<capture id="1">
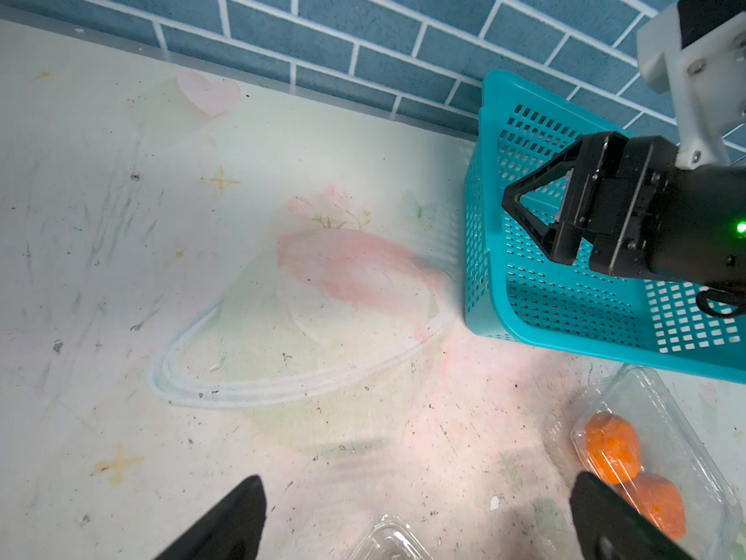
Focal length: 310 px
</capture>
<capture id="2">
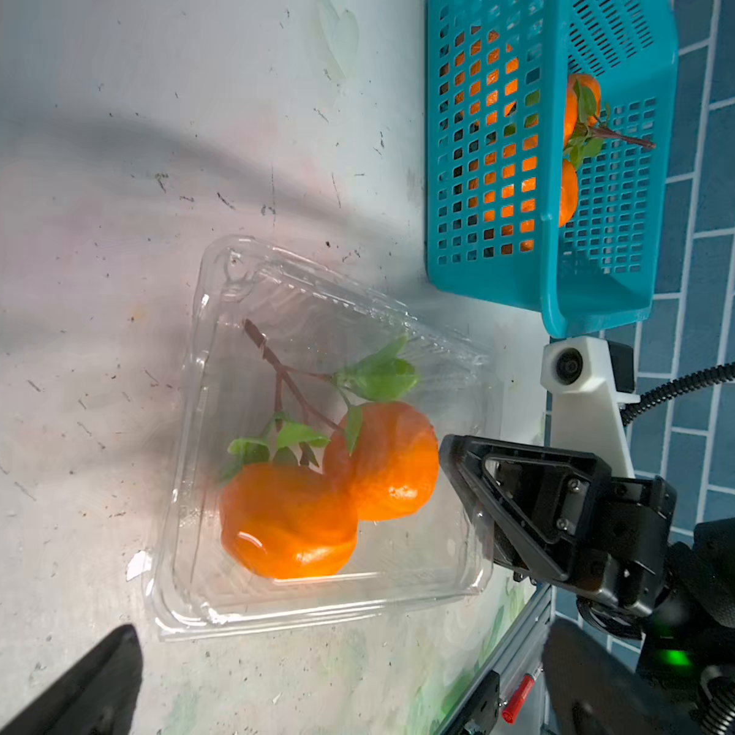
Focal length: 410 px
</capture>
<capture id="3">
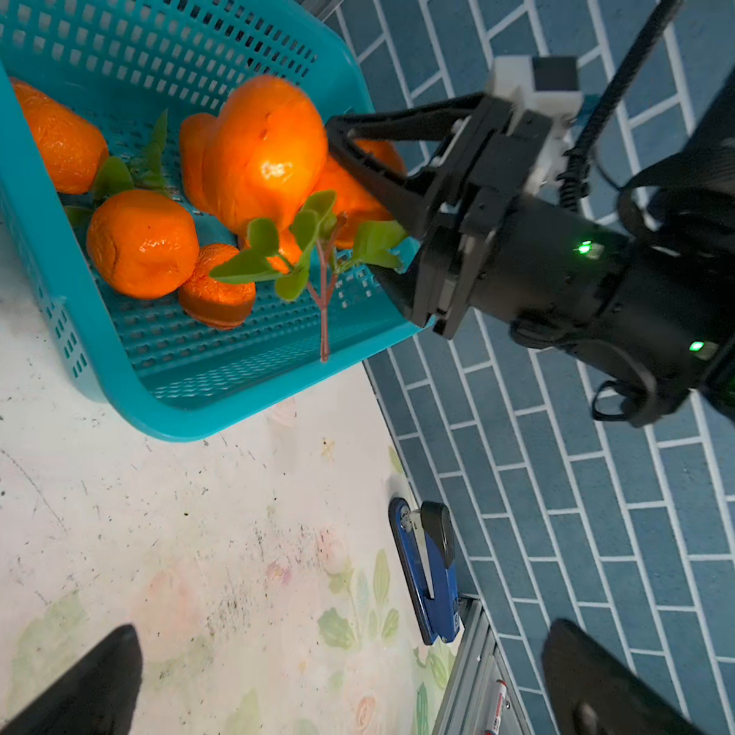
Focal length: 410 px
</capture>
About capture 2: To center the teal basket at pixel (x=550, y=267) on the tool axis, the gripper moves 11.9 cm right and 4.0 cm up.
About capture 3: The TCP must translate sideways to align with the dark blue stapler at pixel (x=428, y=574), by 9.8 cm right.
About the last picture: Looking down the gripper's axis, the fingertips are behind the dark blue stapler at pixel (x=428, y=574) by 27.4 cm.
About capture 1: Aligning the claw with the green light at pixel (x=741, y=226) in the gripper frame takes 13.6 cm right and 5.5 cm up.
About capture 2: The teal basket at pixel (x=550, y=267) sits 23.6 cm from the camera.
